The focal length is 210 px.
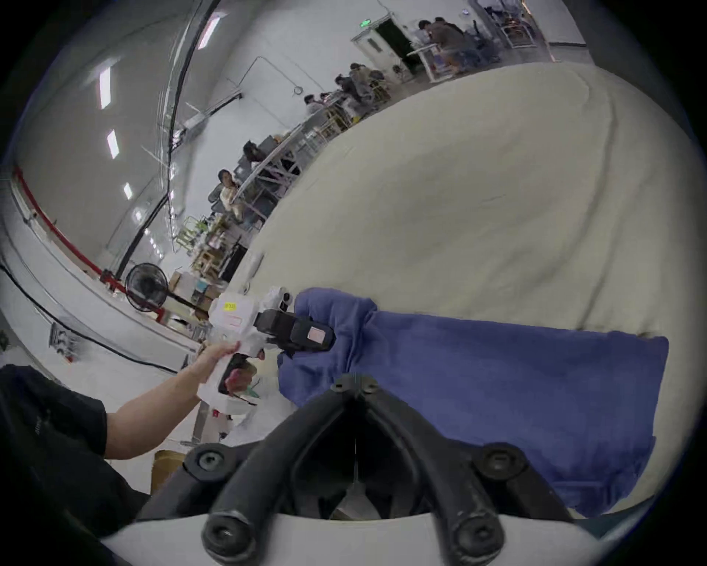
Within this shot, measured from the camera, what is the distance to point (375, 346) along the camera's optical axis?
25.5 cm

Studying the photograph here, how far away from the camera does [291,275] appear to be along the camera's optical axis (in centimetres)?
52.3

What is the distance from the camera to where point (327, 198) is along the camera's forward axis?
640mm

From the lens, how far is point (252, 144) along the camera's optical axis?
229.9cm

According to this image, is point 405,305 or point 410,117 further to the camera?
point 410,117

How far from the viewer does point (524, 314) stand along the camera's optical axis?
161mm

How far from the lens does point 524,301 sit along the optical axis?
166 millimetres

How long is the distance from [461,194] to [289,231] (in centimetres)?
58.7

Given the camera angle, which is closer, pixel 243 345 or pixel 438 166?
pixel 243 345

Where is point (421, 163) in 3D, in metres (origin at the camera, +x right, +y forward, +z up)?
(0.153, 0.405, 0.269)

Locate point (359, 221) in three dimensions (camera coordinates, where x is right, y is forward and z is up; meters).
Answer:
(0.013, 0.439, 0.133)

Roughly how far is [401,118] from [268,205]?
2310 millimetres

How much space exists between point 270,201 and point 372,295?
2746mm

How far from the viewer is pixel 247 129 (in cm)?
706.7

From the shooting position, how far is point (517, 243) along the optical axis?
0.641ft

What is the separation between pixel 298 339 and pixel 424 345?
0.163 m

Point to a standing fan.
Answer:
(147, 286)

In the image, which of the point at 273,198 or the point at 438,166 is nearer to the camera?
the point at 438,166
